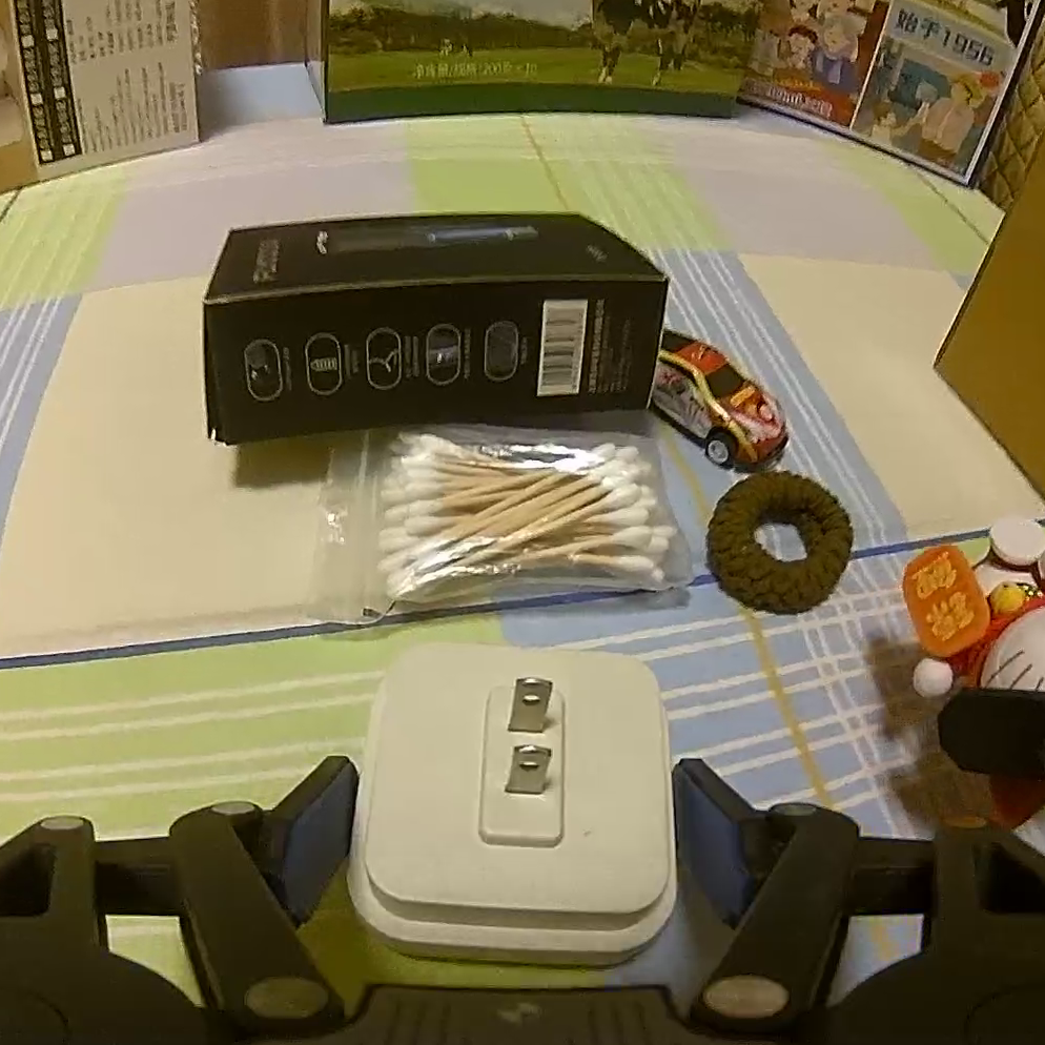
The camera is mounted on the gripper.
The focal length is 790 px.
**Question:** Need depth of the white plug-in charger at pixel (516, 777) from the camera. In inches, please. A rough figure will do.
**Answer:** It's 5 inches away.

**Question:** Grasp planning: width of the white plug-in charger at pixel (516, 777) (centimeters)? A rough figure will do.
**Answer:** It measures about 5 centimeters.

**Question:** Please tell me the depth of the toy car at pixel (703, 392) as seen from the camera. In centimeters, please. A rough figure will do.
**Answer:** Its depth is about 25 centimeters.

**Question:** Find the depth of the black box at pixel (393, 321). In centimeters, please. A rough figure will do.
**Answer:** Depth: 19 centimeters.

